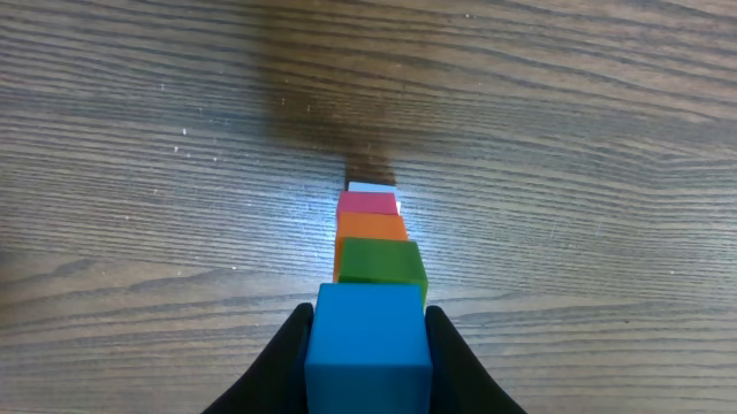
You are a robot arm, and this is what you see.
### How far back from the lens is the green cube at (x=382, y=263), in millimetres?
Around 117 mm.

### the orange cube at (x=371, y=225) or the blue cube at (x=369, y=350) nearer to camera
Pretty sure it's the blue cube.

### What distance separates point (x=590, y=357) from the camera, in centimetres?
Looks like 24.6 cm.

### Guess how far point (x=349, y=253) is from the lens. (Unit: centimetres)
12.2 cm.

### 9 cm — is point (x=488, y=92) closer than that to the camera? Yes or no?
no

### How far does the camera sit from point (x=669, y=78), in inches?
Looks like 7.4 in.

